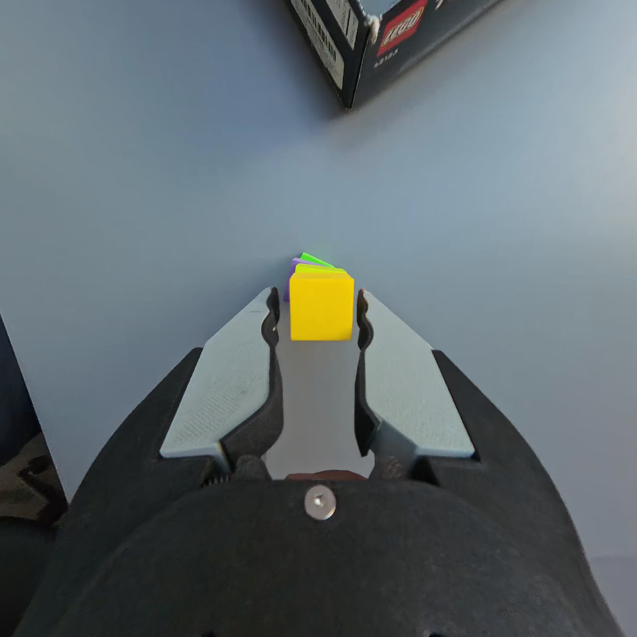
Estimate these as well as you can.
- Is the grey bench at (138, 206) set back farther from the camera than the yellow cube at (321, 310)? Return a boolean.
- True
- farther from camera: point (84, 401) than point (151, 401)? Return a boolean.
- True
- Which is the closer of the two, point (69, 91) or point (588, 253)?
- Checking point (69, 91) against point (588, 253), the one with less depth is point (69, 91).
- What depth would a depth sensor at the camera report for point (78, 150), in mm?
- The camera is separated from point (78, 150) by 179 millimetres.
- Could you work out the distance between the grey bench at (138, 206) and the yellow cube at (321, 310), in mm?
- The 3D distance between the grey bench at (138, 206) and the yellow cube at (321, 310) comes to 164 millimetres.
- Q: distance between point (78, 150) and point (90, 211), in mm?
- The actual distance between point (78, 150) and point (90, 211) is close to 38 millimetres.
- Find the real distance, not the image one, between point (84, 401) and point (588, 253). I need it in mm.
- The distance from point (84, 401) to point (588, 253) is 420 millimetres.
